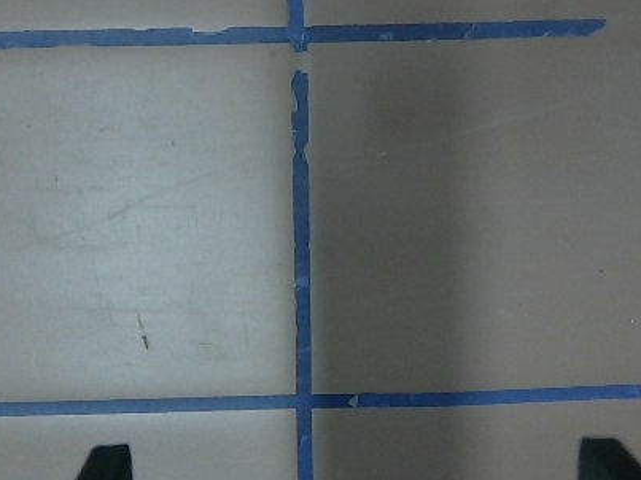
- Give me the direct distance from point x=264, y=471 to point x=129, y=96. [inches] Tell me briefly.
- Between point x=264, y=471 and point x=129, y=96, the distance is 10.4 in.
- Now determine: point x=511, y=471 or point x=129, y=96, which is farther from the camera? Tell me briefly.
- Comparing point x=511, y=471 with point x=129, y=96, the object at greater depth is point x=511, y=471.
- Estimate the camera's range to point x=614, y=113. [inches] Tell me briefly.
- Point x=614, y=113 sits 18.1 in from the camera.
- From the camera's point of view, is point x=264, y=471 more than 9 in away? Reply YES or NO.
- YES.
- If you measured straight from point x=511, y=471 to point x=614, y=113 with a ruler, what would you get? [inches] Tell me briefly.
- Point x=511, y=471 and point x=614, y=113 are 9.8 in apart.
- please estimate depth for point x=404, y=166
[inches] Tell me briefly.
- From the lens, point x=404, y=166 is about 18.1 in away.
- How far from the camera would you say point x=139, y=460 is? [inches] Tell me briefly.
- From the viewpoint of this photo, point x=139, y=460 is 19.8 in away.
